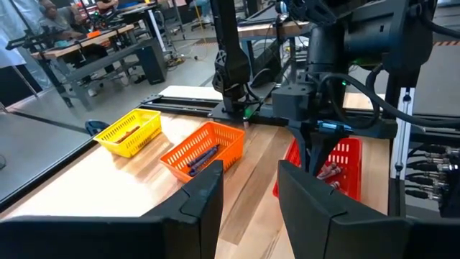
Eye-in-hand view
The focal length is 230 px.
How far is the orange tray near [214, 133] in front of your fingers, counting only the direction they point? Answer: approx. 41.4 cm
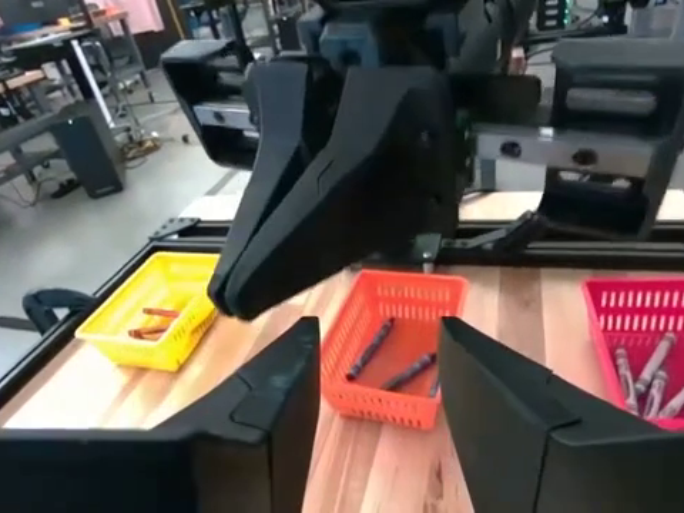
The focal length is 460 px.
How far is the grey-blue crayon near [378, 339] in front of your fingers, counting only the direction they point? Answer: approx. 31.2 cm
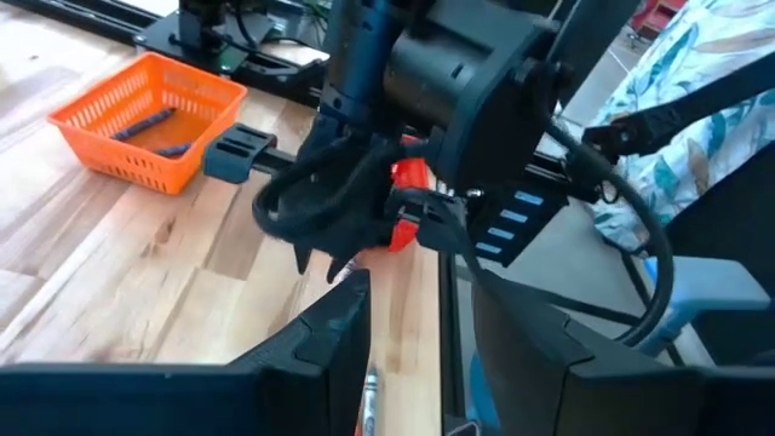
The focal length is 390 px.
How far is the grey-blue crayon near [147, 122] in front of your fingers, counting only the direction they point? Answer: approx. 32.8 cm
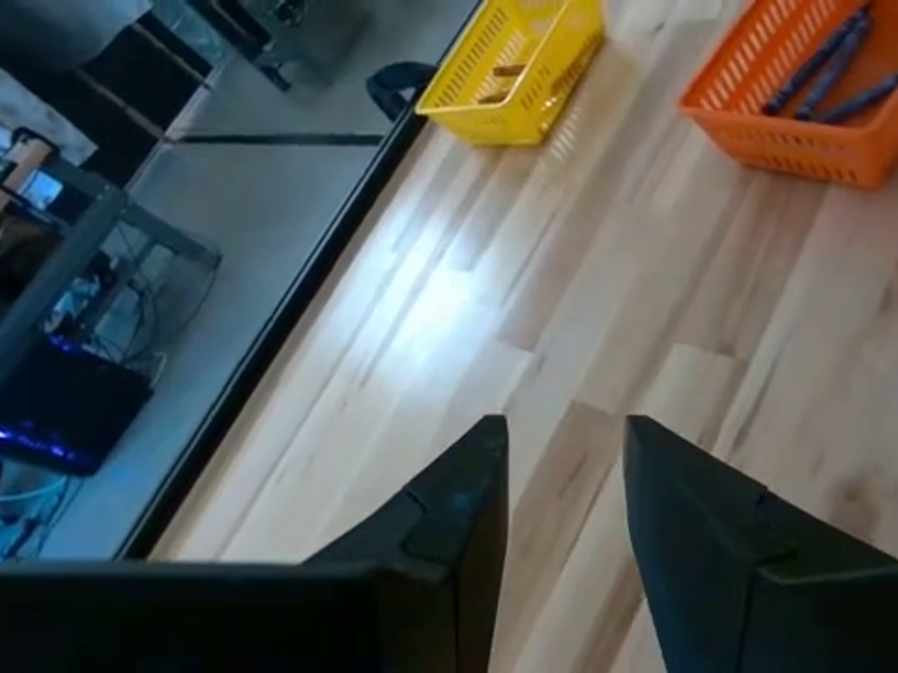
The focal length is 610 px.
How far is the blue crayon near [852, 113] in front of your fingers, counting only the direction they point? Answer: approx. 25.9 cm
